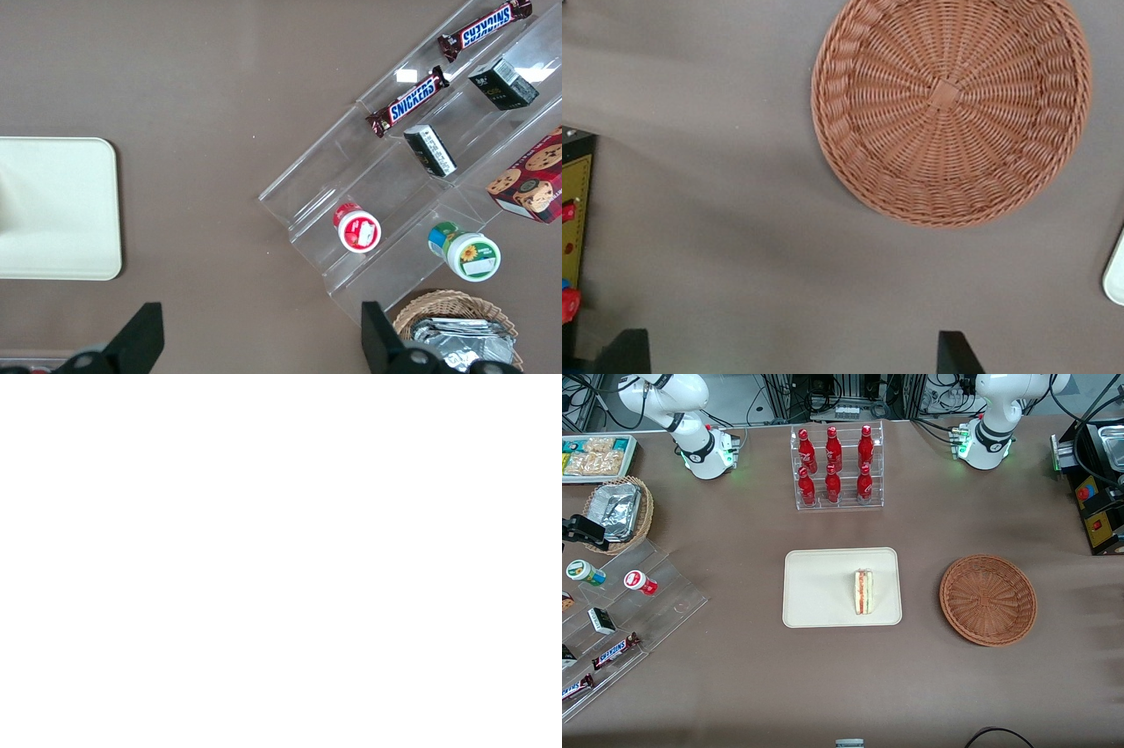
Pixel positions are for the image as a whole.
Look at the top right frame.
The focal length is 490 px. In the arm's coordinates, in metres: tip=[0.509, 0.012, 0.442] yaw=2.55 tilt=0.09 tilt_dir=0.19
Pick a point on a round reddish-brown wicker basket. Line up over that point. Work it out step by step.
Round reddish-brown wicker basket: at (950, 87)
Going straight down, the gripper lands at: (843, 147)
Gap right in the picture ≈ 0.122 m
Gap up in the picture ≈ 0.064 m
Picture right, in the arm's axes = (cos(yaw), sin(yaw)) = (cos(2.55), sin(2.55)) = (-0.830, 0.558)
Picture up, in the arm's axes = (-sin(yaw), cos(yaw)) = (-0.558, -0.830)
Move = gap right × picture right + gap up × picture up = 0.122 × (-0.830, 0.558) + 0.064 × (-0.558, -0.830) = (-0.137, 0.015) m
Goal = tip + move = (0.509, 0.012) + (-0.137, 0.015) = (0.372, 0.027) m
Distance to move = √((-0.137)² + 0.015²) = 0.138 m
Lined up before moving (within 0.02 m)? 0.138 ≥ 0.02, so no
